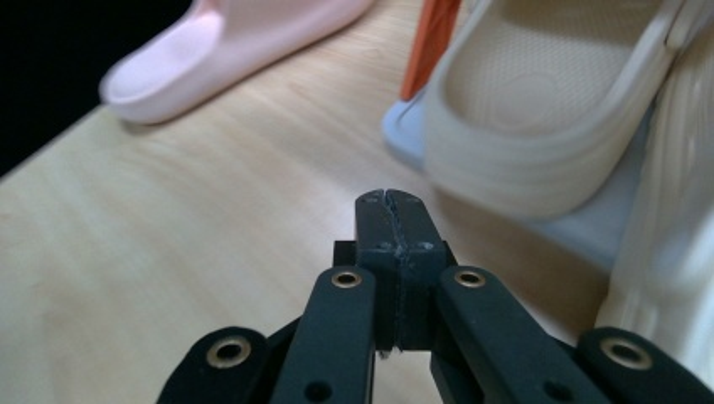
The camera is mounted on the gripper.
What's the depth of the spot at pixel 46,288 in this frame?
235 millimetres
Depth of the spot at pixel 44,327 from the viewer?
218 millimetres
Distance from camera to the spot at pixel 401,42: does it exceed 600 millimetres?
no
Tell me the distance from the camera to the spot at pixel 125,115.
298 millimetres
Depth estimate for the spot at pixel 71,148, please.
319 millimetres
